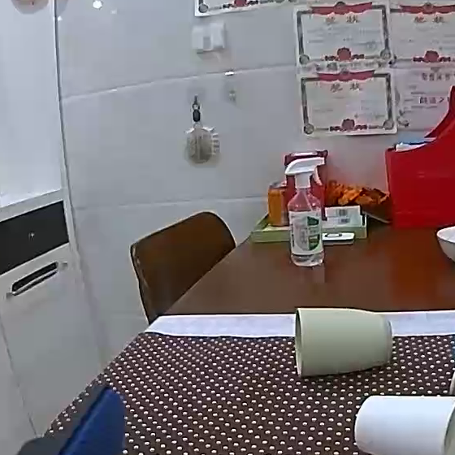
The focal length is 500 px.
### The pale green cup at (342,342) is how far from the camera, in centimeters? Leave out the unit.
55.2

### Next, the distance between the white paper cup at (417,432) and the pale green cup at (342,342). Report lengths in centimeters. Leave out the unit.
19.1

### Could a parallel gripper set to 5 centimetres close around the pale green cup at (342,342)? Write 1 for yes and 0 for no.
0

